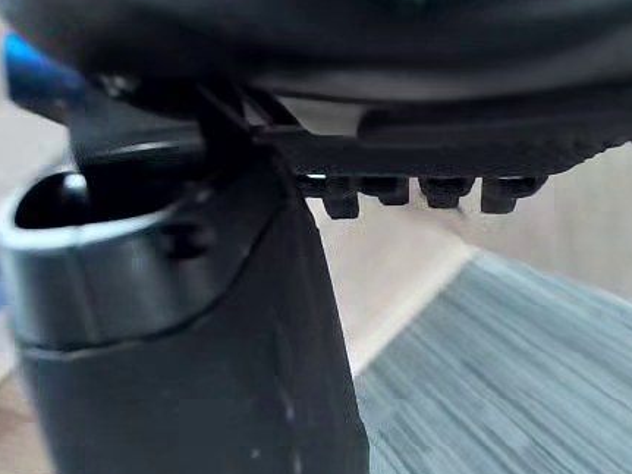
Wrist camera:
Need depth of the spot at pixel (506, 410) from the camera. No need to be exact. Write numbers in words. sixty centimetres
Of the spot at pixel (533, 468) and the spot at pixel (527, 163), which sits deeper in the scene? the spot at pixel (533, 468)
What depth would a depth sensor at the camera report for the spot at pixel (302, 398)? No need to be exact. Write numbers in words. six centimetres
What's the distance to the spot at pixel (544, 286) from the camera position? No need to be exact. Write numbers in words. sixty-eight centimetres
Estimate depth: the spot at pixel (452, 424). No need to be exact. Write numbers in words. sixty-three centimetres
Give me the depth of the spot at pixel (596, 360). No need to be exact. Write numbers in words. fifty-seven centimetres
